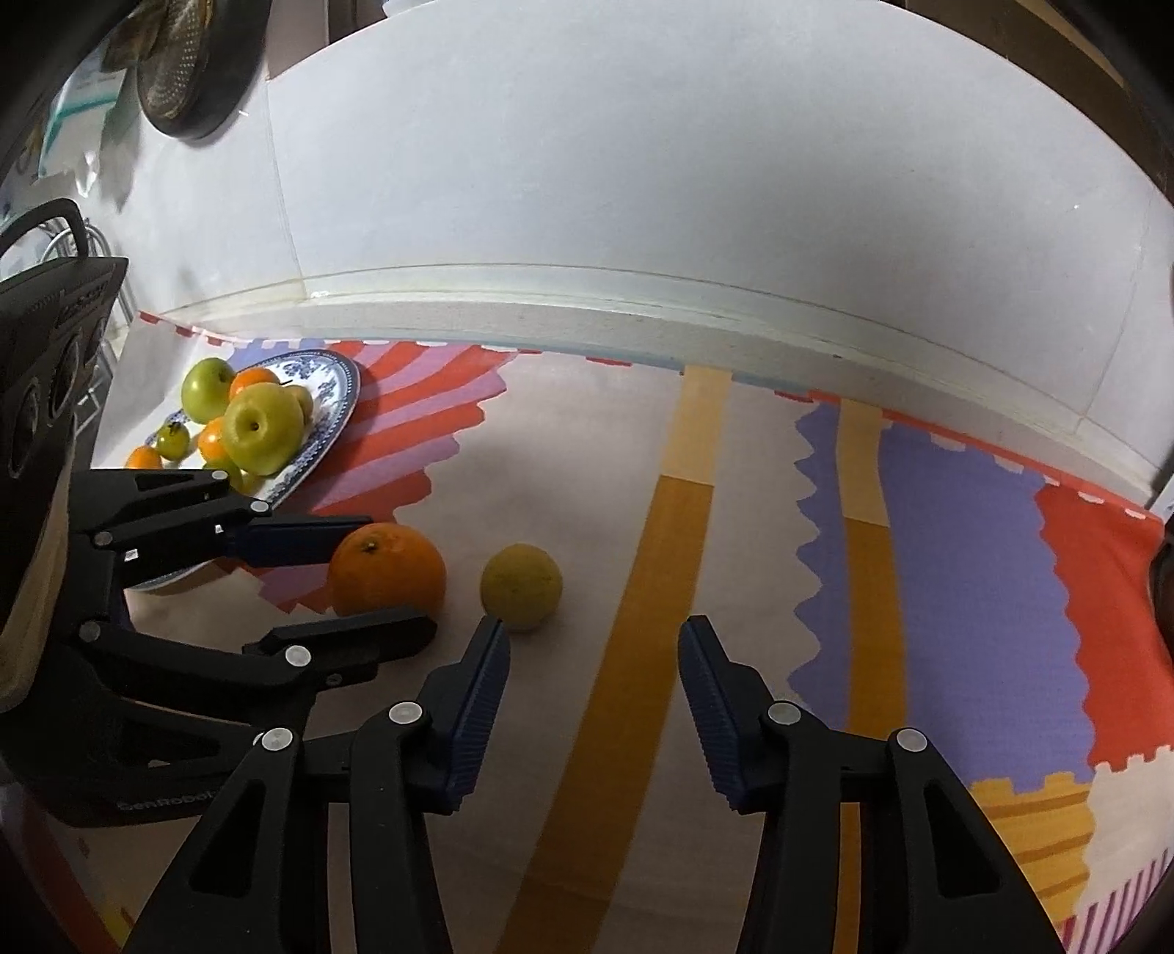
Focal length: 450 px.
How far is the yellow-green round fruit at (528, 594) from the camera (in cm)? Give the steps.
True size ≈ 2.7 cm
Endpoints: (491, 557), (550, 616)
Apparent size = √((550 - 491)² + (616 - 557)²) = 83 px
Distance from the camera = focal length × true size / apparent size = 450 × 2.7 / 83 = 14.6 cm
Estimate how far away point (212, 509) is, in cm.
11.0
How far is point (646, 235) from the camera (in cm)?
20.3
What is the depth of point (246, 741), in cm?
6.0
